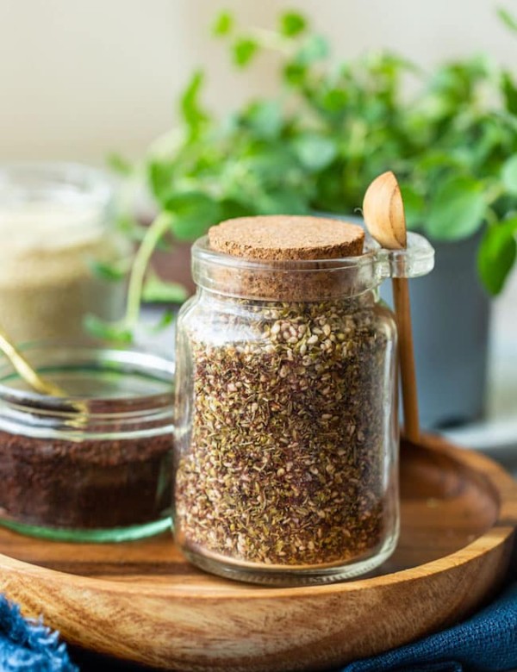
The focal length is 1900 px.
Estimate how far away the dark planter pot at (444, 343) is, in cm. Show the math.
Edge pixels: (445, 241), (460, 425)
Real size across the line of sight: about 6.6 cm
Apparent size = sqrt((460 - 445)^2 + (425 - 241)^2) = 185 px
Distance = focal length * real size / apparent size = 1900 * 6.6 / 185 = 67.8 cm
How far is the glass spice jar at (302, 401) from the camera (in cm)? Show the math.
Edge pixels: (314, 218), (268, 584)
Real size across the line of sight: about 9.9 cm
Apparent size = sqrt((314 - 268)^2 + (584 - 218)^2) = 369 px
Distance = focal length * real size / apparent size = 1900 * 9.9 / 369 = 51.0 cm
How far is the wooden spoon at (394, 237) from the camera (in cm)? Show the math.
Edge pixels: (376, 177), (419, 438)
Real size across the line of sight: about 7.2 cm
Apparent size = sqrt((419 - 376)^2 + (438 - 177)^2) = 265 px
Distance = focal length * real size / apparent size = 1900 * 7.2 / 265 = 51.6 cm
